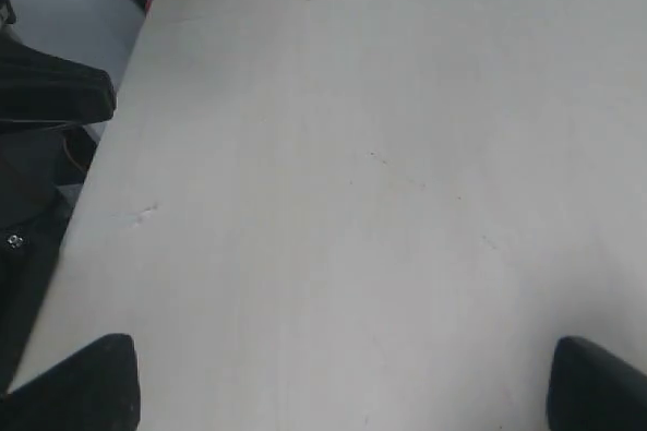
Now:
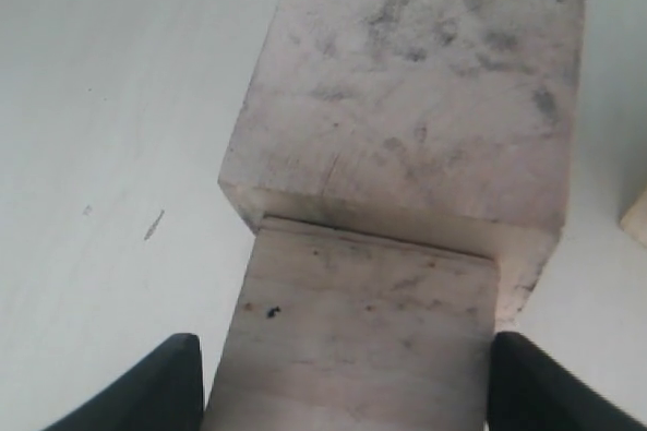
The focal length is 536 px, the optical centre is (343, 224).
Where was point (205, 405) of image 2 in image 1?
on the gripper
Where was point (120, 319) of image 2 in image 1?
out of view
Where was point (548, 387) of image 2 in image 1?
on the gripper
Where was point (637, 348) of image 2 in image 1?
out of view
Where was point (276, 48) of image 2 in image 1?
out of view
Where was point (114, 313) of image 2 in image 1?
out of view
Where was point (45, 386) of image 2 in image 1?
out of view
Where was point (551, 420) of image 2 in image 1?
on the gripper
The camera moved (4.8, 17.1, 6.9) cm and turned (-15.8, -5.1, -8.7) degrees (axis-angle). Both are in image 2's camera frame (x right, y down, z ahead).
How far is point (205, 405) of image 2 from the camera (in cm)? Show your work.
In image 1: it moves with the camera, so can't triangulate
Depth: about 12.1 cm
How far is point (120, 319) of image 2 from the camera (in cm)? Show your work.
In image 1: out of view, so can't triangulate
Depth: about 20.3 cm
